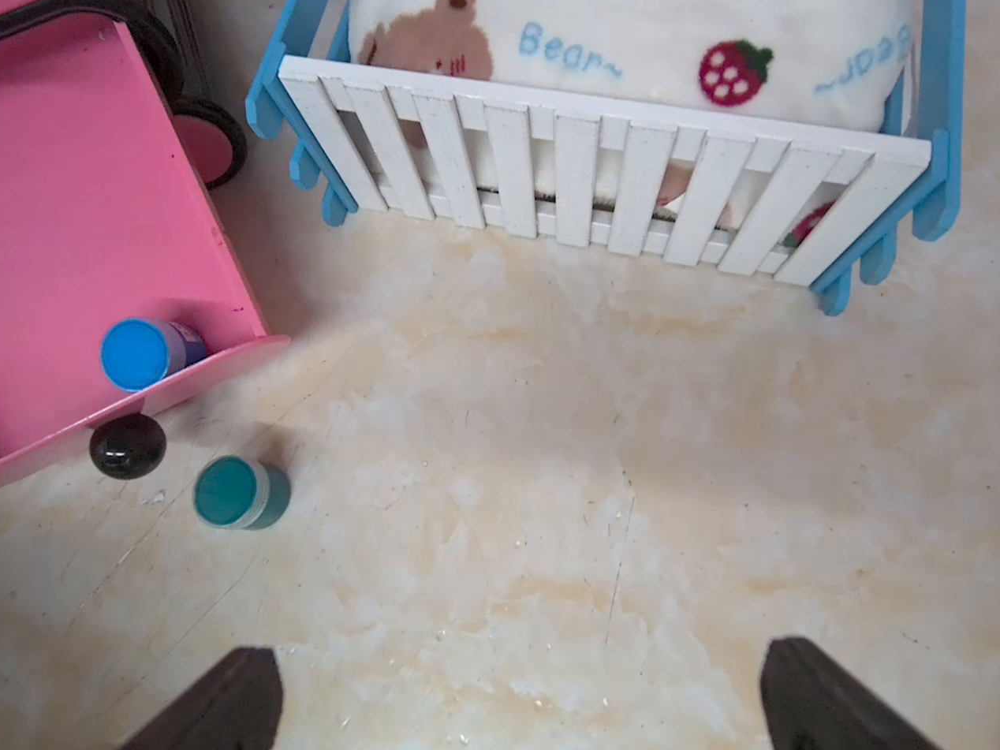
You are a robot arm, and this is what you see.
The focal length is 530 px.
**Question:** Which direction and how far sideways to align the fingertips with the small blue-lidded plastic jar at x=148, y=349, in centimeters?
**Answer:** Should be 17.4cm left.

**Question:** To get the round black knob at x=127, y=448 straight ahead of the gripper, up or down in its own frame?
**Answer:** Go down.

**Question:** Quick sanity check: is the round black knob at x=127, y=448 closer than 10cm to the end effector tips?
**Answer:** no

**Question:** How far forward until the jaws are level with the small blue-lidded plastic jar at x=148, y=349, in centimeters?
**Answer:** It's 16.6cm.

